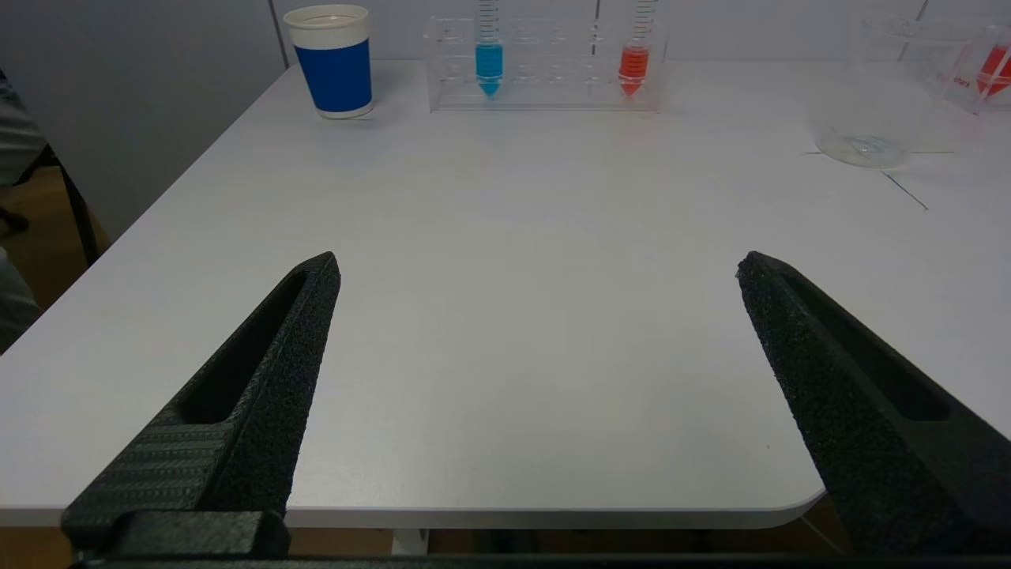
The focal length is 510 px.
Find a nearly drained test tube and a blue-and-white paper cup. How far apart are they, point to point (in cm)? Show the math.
Nearly drained test tube: at (490, 44), depth ~ 50.6 cm
Blue-and-white paper cup: at (328, 28), depth ~ 45.6 cm
Gap across the image ~ 14.5 cm
Depth gap = 50.6 - 45.6 = 5.0 cm
Total distance = sqrt(gap across the image**2 + depth gap**2) = sqrt(14.5**2 + 5.0**2) = 15.3 cm
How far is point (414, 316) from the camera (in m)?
0.30
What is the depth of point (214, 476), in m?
0.07
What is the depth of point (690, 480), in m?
0.22
